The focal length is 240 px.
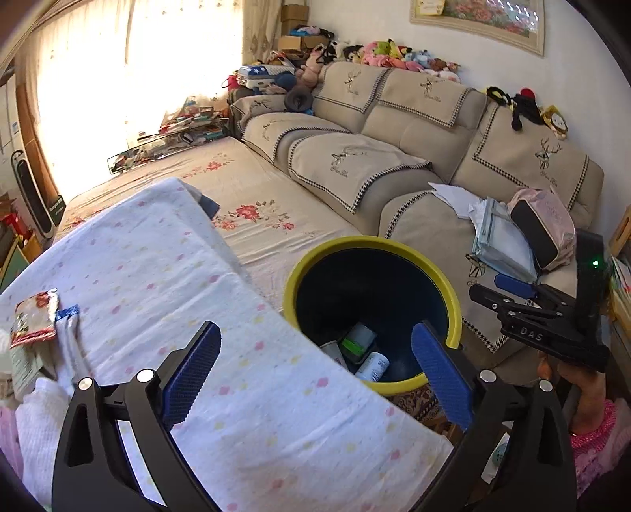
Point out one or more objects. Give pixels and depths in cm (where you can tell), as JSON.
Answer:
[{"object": "wrapper", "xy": [34, 317]}, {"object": "bin", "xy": [450, 292], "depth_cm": 29.8}, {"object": "table", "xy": [221, 284], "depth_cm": 23.1}]

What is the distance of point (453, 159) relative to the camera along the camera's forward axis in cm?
106.6

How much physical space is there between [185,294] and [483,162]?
1.321m

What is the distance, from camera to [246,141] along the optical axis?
1.736m

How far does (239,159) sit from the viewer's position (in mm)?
1660

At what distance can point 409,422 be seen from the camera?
0.494 ft

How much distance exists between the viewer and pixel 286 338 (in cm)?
19.9

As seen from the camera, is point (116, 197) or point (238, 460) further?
point (116, 197)

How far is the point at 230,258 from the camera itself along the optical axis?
1.038 ft

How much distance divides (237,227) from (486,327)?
3.634ft

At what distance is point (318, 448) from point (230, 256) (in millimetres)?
259

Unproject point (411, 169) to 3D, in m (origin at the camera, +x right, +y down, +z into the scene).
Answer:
(0.467, -0.431, 1.034)

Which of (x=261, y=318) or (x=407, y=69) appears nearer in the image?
(x=261, y=318)

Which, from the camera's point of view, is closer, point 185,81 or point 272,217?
point 272,217

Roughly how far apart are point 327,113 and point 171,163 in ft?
4.427

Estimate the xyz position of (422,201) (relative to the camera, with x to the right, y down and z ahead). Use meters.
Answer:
(0.413, -0.220, 0.837)

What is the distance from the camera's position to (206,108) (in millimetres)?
1972

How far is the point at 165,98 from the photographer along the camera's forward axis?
173.7 centimetres
